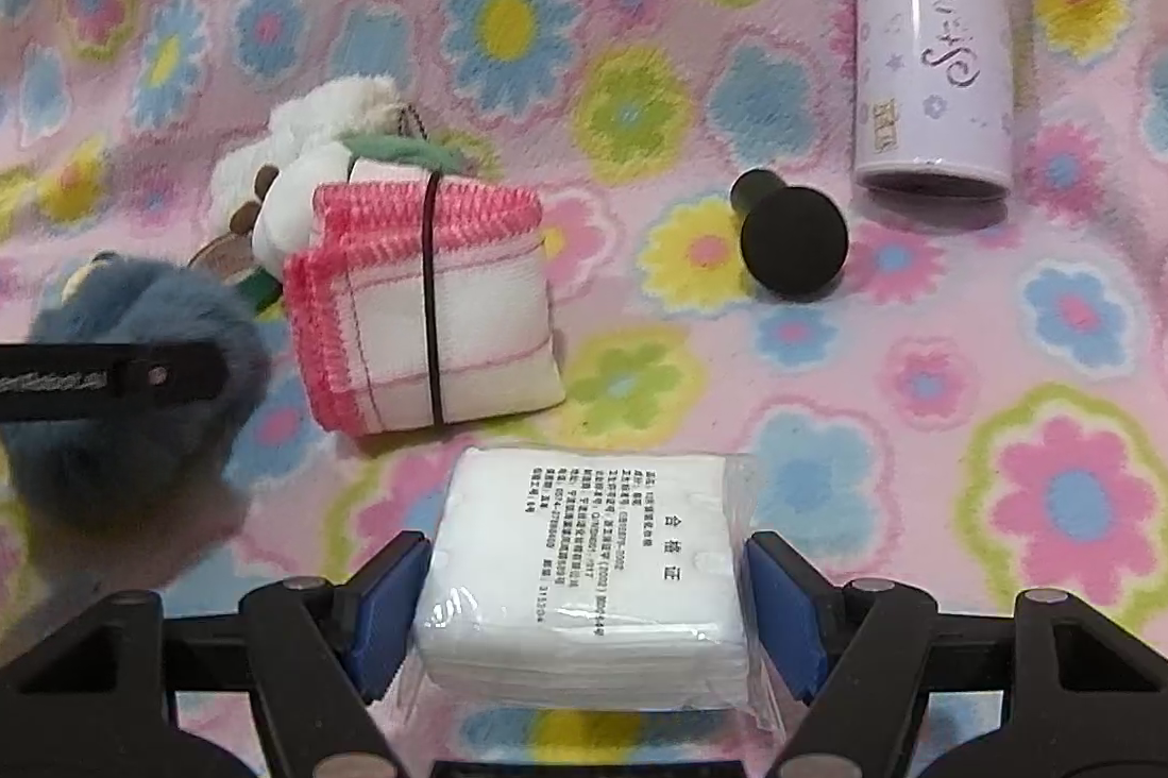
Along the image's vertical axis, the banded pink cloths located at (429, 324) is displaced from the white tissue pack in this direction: up.
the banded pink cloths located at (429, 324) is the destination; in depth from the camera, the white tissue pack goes farther
